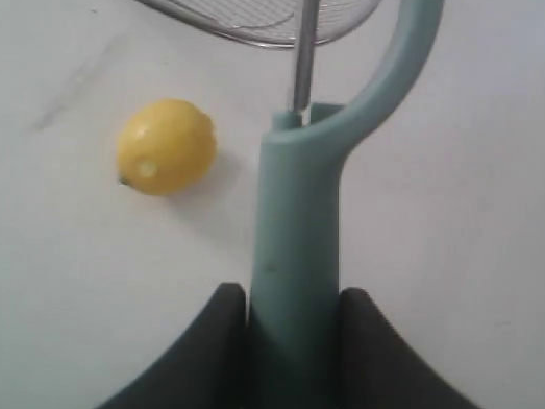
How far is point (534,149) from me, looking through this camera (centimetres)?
44.6 cm

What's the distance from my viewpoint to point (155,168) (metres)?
0.309 m

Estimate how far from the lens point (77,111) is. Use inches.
13.9 in

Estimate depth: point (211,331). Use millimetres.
93 mm

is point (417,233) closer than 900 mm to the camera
yes

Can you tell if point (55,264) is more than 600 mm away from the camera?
no

